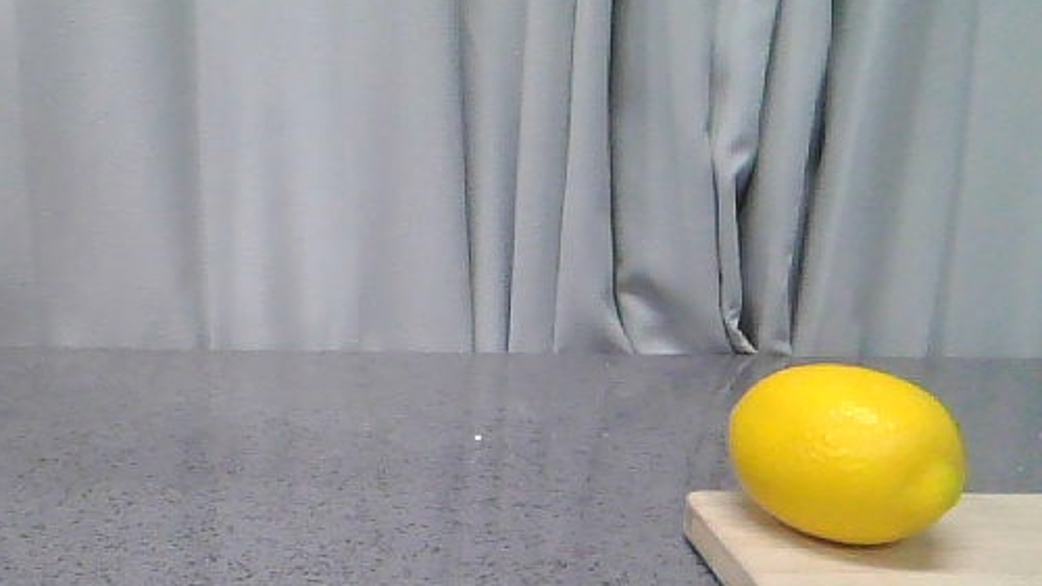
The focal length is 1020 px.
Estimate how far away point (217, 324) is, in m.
0.771
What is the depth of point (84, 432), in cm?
57.1
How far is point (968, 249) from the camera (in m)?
0.770
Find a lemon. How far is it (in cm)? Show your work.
Position in the image: (849, 453)
Opposite edges: (825, 536), (867, 368)
Apparent size = √((867 - 825)² + (536 - 368)²) = 173 px
Real size ≈ 6.6 cm
Distance = focal length · real size / apparent size = 1020 · 6.6 / 173 = 38.9 cm
